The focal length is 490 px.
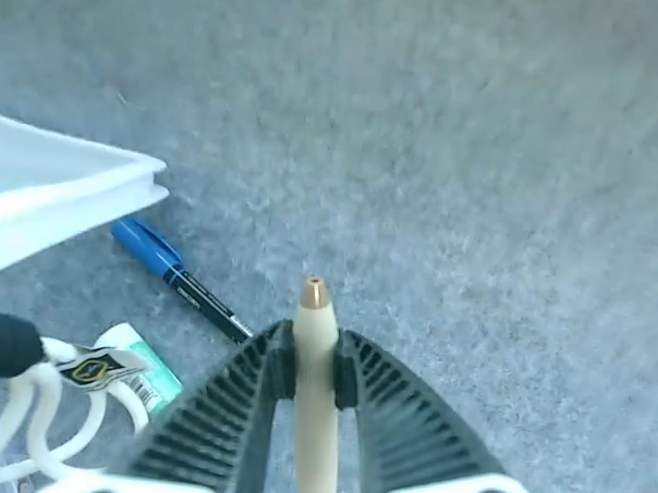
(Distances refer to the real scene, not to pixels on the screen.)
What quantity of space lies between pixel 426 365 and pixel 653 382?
0.390 ft

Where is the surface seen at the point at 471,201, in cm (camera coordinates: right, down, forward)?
(8.1, -2.5, 27.6)

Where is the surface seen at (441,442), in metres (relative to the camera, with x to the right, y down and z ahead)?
(0.020, 0.035, 0.087)

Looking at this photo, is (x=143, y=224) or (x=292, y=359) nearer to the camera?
(x=292, y=359)

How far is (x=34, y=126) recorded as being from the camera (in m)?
0.283

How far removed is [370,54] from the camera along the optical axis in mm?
306

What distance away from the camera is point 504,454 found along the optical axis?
0.236 meters

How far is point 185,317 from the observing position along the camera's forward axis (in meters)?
0.252

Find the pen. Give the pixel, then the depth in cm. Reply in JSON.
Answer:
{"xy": [315, 349], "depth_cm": 12.4}

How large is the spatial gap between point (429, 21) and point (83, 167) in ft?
0.744

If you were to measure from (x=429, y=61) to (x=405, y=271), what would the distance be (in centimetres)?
13.8

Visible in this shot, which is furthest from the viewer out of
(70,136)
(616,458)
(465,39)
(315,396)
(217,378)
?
(465,39)

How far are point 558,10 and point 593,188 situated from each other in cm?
12.9

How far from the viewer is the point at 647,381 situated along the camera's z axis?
9.82 inches

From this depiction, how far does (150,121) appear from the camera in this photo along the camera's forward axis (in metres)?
0.287

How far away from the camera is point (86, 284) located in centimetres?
25.6

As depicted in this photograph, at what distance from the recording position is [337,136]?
0.944 feet

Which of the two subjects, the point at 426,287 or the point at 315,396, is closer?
the point at 315,396
